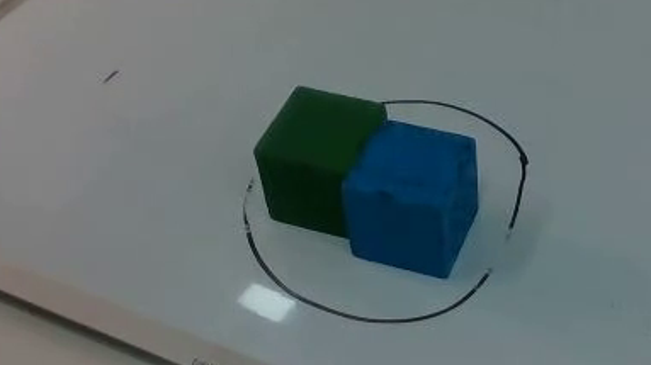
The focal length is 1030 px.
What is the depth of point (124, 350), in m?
0.483
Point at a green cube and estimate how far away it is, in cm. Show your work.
Pixel: (322, 129)
Edges: (289, 222), (334, 94)
Apparent size = √((334 - 289)² + (222 - 94)²) = 136 px
True size ≈ 6.7 cm
Distance = focal length × true size / apparent size = 1030 × 6.7 / 136 = 50.7 cm
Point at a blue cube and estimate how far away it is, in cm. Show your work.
Pixel: (412, 185)
Edges: (393, 266), (427, 129)
Apparent size = √((427 - 393)² + (266 - 129)²) = 141 px
True size ≈ 6.7 cm
Distance = focal length × true size / apparent size = 1030 × 6.7 / 141 = 48.9 cm
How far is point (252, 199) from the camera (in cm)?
54.1
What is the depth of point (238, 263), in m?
0.511
